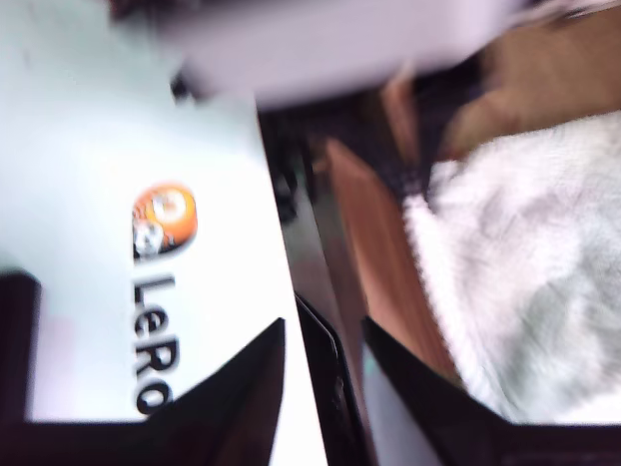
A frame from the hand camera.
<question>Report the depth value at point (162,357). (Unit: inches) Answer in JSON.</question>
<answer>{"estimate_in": 8.3}</answer>
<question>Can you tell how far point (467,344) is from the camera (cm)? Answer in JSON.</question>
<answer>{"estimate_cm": 20.2}</answer>
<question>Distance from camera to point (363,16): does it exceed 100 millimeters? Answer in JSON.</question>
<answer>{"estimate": false}</answer>
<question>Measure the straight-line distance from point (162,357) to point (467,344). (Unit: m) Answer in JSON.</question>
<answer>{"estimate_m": 0.140}</answer>
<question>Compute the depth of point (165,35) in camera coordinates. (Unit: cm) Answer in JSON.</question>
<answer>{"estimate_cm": 8.2}</answer>
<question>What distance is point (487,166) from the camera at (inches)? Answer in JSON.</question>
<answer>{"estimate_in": 9.5}</answer>
